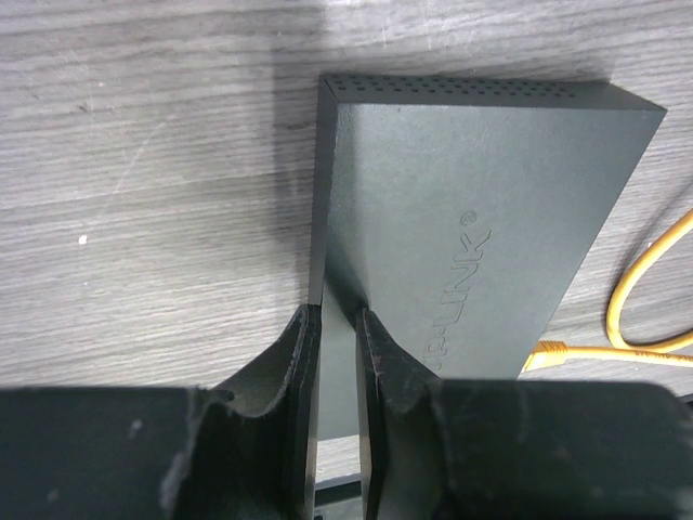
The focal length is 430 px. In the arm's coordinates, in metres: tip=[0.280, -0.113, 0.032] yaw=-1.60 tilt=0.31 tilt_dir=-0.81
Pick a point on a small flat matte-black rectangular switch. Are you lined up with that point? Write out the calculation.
Small flat matte-black rectangular switch: at (466, 195)
Spot straight below the gripper: (338, 314)
Gap right in the picture ≈ 0.037 m
Gap up in the picture ≈ 0.046 m
Picture right, in the arm's axes = (cos(yaw), sin(yaw)) = (cos(-1.60), sin(-1.60)) = (-0.029, -1.000)
Picture up, in the arm's axes = (-sin(yaw), cos(yaw)) = (1.000, -0.029)
Move = gap right · picture right + gap up · picture up = 0.037 · (-0.029, -1.000) + 0.046 · (1.000, -0.029) = (0.045, -0.038) m
Target = tip + move = (0.280, -0.113) + (0.045, -0.038) = (0.325, -0.151) m
Distance to move = √(0.045² + (-0.038)²) = 0.059 m
Lined up (within 0.02 m)? 0.059 ≥ 0.02, so no
